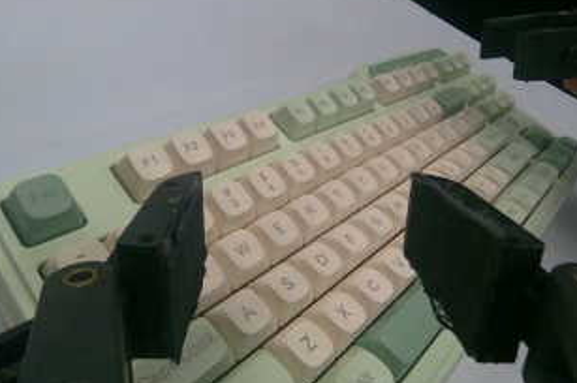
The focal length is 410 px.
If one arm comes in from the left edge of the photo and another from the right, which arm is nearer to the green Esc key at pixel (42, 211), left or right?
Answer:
left
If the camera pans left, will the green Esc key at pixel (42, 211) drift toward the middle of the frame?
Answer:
yes
